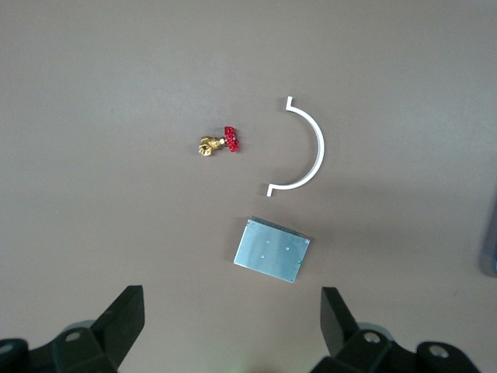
Can you confirm the jaws are lined up with the grey box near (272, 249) to within 2 in?
(A) No
(B) Yes
=> (A)
Is the grey box still farther away than 7 in along the line the tool tip is pointing?
(A) No
(B) Yes
=> (B)
